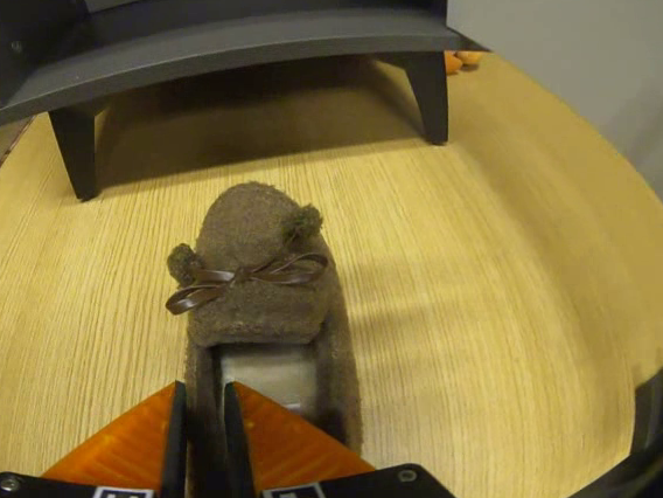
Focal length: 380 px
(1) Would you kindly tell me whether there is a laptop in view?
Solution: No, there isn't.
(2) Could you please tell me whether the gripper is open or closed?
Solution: It's slightly open.
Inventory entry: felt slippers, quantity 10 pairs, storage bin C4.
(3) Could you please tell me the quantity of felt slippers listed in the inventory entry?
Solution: The entry lists a quantity of 10 pairs of felt slippers.
(4) Work out how far the shoe cabinet @ (200, 43) is from the camera's viewpoint. Answer in a sentence.
Solution: The depth is 21.2 cm.
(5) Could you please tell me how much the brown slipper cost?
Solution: I'm sorry, but the photo can't show what the slipper cost.
(6) Less than 58 cm from the camera: is that where the surface at (406, 144) is? (Y/N)
Solution: Y.
